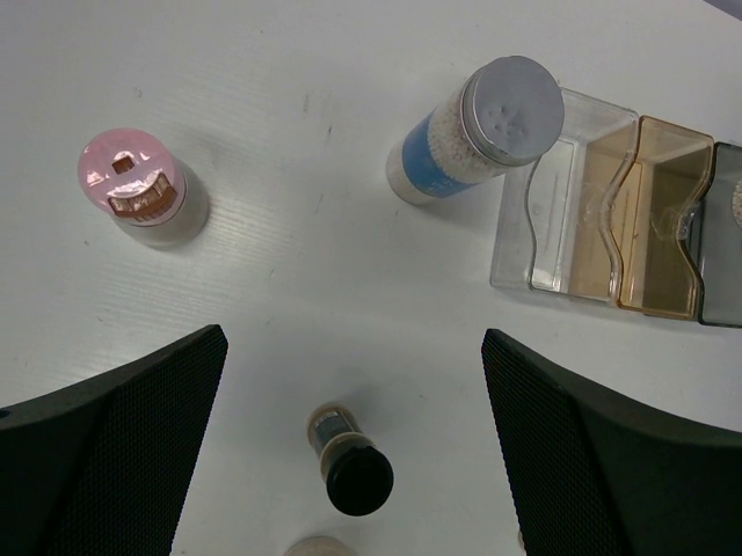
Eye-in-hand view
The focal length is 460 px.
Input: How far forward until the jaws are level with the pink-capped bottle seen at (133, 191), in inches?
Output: Around 3.9 inches.
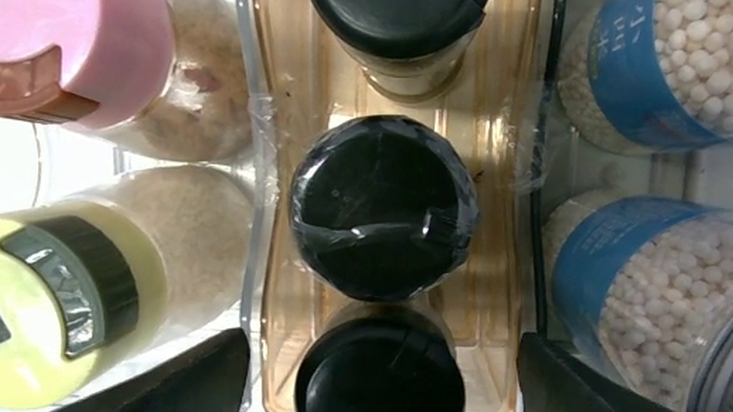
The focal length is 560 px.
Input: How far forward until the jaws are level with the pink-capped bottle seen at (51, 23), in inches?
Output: Around 1.1 inches.
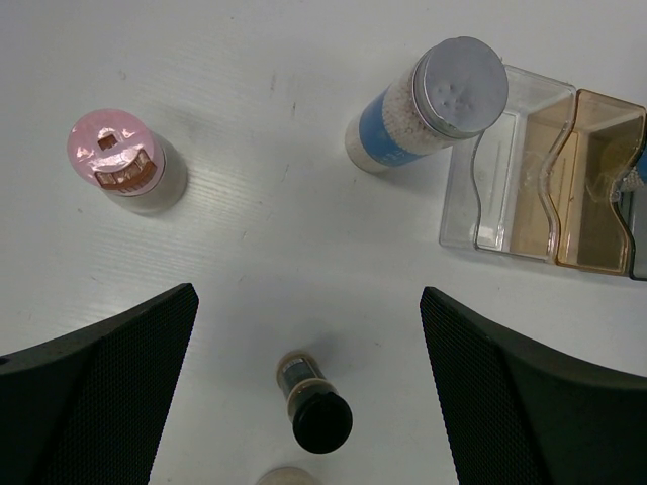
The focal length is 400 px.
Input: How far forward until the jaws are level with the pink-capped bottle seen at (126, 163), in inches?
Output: Around 3.8 inches.
